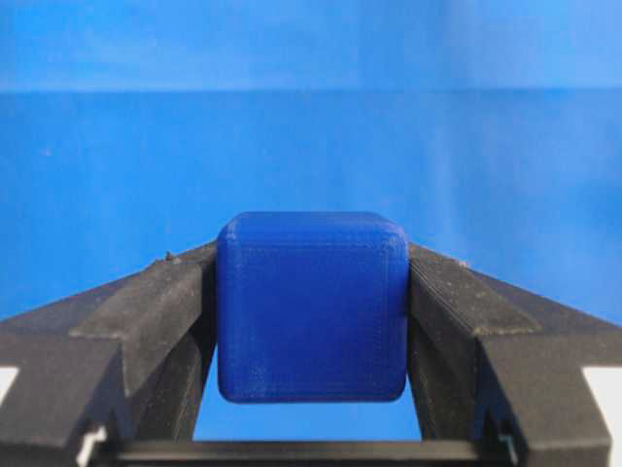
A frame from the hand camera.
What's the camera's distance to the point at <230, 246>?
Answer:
around 5.2 inches
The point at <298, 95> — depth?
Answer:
around 15.5 inches
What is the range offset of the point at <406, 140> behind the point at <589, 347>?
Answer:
around 12.1 inches
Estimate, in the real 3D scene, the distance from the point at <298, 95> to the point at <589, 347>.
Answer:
around 12.7 inches
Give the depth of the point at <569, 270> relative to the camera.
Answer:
around 15.8 inches
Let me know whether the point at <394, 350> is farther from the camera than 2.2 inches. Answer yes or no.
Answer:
yes
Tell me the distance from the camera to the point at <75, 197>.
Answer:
around 15.4 inches
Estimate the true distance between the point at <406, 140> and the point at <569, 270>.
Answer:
around 5.4 inches
